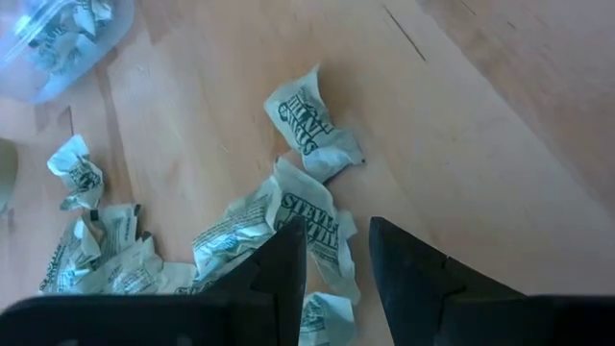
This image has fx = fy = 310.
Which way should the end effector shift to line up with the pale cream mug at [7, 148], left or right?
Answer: Left
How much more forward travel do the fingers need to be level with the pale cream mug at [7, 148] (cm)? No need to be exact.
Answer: 14cm
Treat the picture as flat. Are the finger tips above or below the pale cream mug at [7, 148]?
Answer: Below
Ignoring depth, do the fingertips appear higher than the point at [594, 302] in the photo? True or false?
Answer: True
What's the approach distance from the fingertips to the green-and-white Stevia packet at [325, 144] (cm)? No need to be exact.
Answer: 2cm
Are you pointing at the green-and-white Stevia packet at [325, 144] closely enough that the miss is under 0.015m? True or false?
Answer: False
